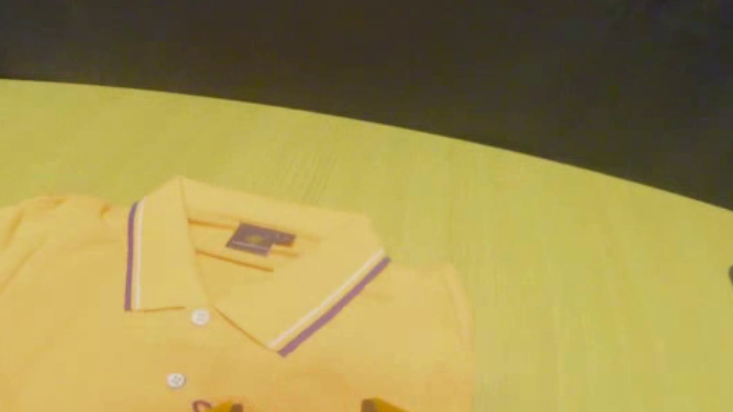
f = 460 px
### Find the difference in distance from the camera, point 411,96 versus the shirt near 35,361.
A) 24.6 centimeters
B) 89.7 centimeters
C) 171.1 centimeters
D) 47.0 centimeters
A) 24.6 centimeters

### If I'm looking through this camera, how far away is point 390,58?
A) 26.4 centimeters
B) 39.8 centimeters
B) 39.8 centimeters

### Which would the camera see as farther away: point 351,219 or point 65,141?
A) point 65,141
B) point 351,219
A) point 65,141

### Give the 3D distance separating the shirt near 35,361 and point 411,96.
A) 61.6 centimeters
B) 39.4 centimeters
B) 39.4 centimeters

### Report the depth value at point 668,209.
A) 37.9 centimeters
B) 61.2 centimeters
A) 37.9 centimeters

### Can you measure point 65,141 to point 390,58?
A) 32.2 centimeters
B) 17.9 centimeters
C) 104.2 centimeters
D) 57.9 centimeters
A) 32.2 centimeters

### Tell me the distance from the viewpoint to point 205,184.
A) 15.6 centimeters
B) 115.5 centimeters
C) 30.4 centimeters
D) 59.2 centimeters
C) 30.4 centimeters

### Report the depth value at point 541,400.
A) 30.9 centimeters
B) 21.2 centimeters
B) 21.2 centimeters

